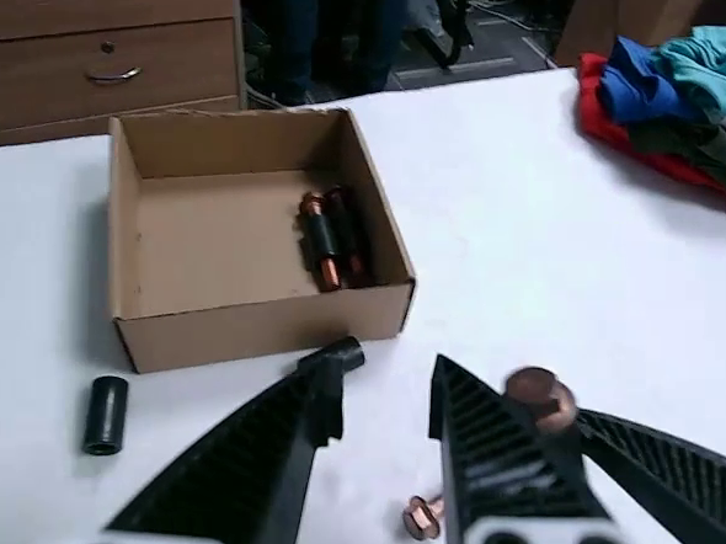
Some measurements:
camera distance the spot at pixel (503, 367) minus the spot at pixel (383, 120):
-140mm.
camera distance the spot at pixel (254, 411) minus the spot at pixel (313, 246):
-244mm.
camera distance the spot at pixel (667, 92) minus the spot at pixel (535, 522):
347mm.
